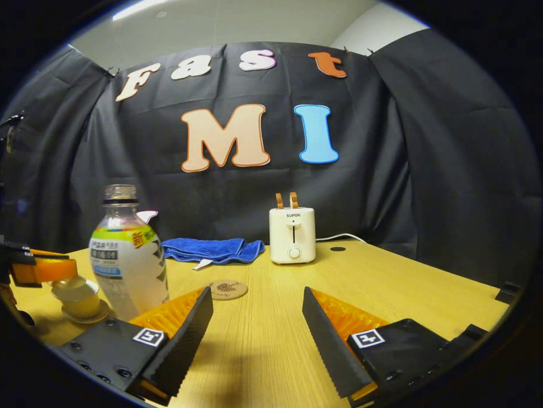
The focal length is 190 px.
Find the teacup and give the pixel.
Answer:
(81, 304)

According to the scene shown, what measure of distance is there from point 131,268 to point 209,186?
0.695 m

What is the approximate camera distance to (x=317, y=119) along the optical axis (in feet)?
2.402

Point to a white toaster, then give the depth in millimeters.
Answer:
(292, 234), 496 millimeters

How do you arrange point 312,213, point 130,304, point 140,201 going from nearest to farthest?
point 130,304
point 312,213
point 140,201

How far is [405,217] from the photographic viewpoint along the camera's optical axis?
73.5cm

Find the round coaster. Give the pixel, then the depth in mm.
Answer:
(228, 289), 342 mm

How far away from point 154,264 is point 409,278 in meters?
0.450

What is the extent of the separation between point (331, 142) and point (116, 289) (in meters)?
0.833

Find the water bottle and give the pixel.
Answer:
[128, 263]

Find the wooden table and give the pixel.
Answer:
(415, 287)

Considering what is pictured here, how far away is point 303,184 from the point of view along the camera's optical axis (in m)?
0.764

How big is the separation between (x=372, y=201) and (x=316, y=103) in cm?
54.9

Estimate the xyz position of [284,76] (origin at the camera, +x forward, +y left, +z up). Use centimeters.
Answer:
(72.3, -7.3, 69.8)

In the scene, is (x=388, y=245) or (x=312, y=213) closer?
(x=312, y=213)

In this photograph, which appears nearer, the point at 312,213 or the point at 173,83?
the point at 312,213

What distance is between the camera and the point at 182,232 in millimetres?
805

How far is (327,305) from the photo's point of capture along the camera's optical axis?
11.4cm

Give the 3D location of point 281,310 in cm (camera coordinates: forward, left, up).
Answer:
(26.5, -1.9, -19.5)

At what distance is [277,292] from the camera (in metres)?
0.334

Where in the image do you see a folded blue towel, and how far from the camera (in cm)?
(211,249), 58.1 cm

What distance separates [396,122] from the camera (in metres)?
0.715

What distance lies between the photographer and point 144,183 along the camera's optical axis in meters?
0.772
